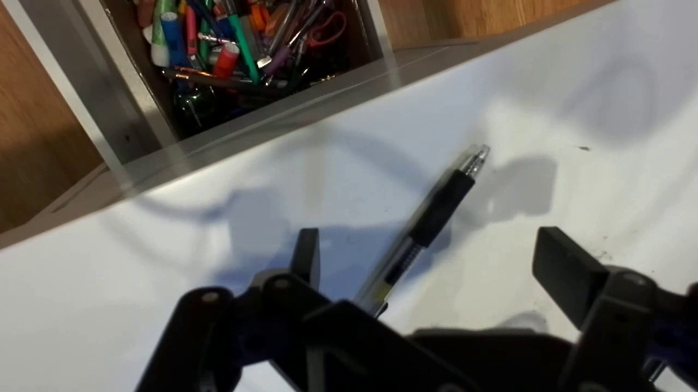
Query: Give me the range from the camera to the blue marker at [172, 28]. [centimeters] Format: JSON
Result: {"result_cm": 42.5}
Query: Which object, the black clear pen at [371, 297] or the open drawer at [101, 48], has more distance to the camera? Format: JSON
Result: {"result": "open drawer"}
